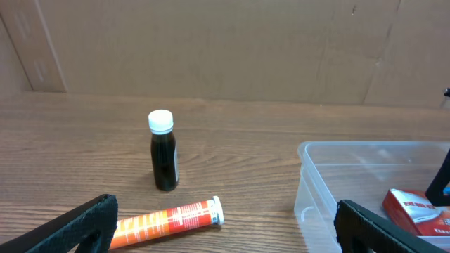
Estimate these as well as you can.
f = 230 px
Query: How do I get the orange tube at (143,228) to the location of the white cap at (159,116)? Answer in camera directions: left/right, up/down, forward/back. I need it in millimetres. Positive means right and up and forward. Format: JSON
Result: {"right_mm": 7, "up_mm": 123, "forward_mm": 39}
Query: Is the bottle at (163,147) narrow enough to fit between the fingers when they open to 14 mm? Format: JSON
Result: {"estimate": false}
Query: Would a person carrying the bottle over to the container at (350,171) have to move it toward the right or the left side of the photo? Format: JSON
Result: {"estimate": "right"}
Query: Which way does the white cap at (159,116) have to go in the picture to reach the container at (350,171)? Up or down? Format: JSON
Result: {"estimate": "down"}
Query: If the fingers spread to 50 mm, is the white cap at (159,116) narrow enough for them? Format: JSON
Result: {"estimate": true}
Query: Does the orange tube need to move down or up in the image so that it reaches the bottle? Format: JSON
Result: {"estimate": "up"}
